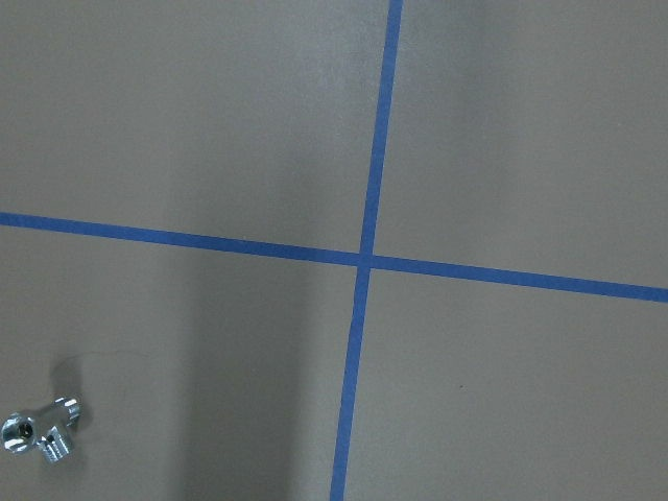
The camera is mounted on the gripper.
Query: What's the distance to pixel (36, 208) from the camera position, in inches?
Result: roughly 14.8 in
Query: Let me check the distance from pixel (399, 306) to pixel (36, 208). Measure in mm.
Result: roughly 293 mm
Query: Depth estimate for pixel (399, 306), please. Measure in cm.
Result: roughly 36.3 cm
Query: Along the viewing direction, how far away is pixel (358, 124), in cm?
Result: roughly 36.9 cm
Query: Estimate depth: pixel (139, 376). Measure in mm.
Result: roughly 368 mm
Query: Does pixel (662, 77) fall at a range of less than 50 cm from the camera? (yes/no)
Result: yes
